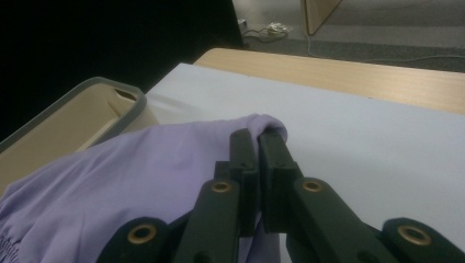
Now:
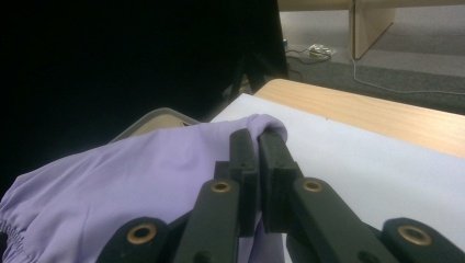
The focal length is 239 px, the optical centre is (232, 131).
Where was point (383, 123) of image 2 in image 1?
[297, 75]
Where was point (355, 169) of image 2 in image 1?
[266, 113]
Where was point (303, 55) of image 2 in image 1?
[261, 34]
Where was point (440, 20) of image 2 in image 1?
out of view
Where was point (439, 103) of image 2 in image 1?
hidden
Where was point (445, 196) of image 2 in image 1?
[329, 123]
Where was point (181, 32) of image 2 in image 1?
[130, 13]
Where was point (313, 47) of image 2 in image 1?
[270, 26]
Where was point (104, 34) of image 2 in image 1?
[43, 16]
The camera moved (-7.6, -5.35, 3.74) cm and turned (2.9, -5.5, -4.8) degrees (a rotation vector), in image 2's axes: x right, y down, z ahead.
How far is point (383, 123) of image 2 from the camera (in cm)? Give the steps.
Same point in image 1: (297, 75)
Lens distortion: small
Corrected for the turn = (297, 75) rotated by (-2.9, 5.5, 4.8) degrees = (326, 93)
Shift in x = 326 - 383 = -57 px
Pixels from centre = 326 - 232 = 94 px
Depth = (focal length * move right - pixels from centre * move ahead) / shift = (239 * (-7.6) - 94 * 3.74) / (-57) = (-1816.4 - 351.56) / (-57) = -2167.96 / (-57) = 38.0 cm
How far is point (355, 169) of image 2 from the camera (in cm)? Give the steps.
Same point in image 1: (266, 113)
Lens distortion: small
Corrected for the turn = (266, 113) rotated by (-2.9, 5.5, 4.8) degrees = (291, 129)
Shift in x = 291 - 355 = -64 px
Pixels from centre = 291 - 232 = 59 px
Depth = (focal length * move right - pixels from centre * move ahead) / shift = (239 * (-7.6) - 59 * 3.74) / (-64) = (-1816.4 - 220.66) / (-64) = -2037.06 / (-64) = 31.8 cm
